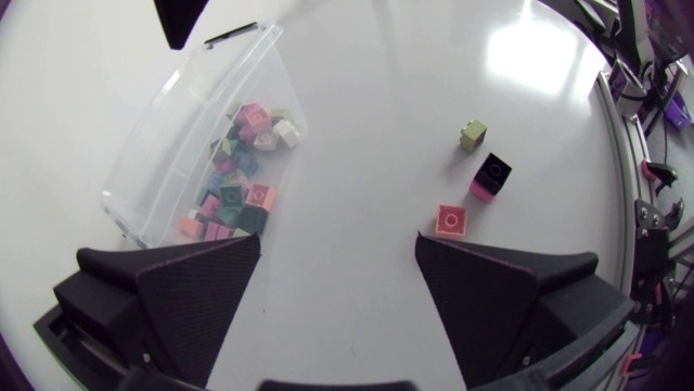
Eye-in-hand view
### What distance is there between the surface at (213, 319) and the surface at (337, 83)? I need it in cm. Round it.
approximately 42 centimetres

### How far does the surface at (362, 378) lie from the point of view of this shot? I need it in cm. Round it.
approximately 20 centimetres

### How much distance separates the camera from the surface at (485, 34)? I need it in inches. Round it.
approximately 15 inches

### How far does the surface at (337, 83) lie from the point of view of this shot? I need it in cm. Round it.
approximately 42 centimetres

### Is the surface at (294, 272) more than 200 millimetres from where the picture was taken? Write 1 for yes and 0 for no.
1

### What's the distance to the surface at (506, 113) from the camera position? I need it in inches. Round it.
approximately 11 inches

